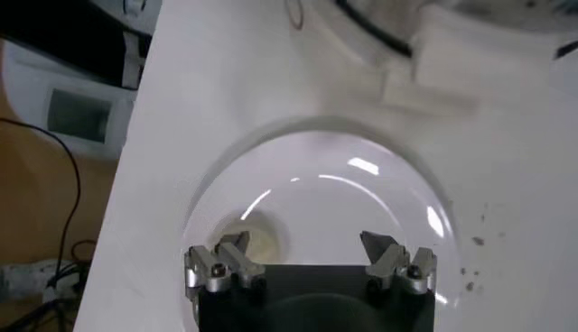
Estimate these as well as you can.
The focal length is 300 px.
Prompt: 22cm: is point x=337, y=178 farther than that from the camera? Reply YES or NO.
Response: YES.

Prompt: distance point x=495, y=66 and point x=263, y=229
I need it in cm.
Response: ~26.5cm.

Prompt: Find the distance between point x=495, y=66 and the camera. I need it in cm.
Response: ~16.9cm.

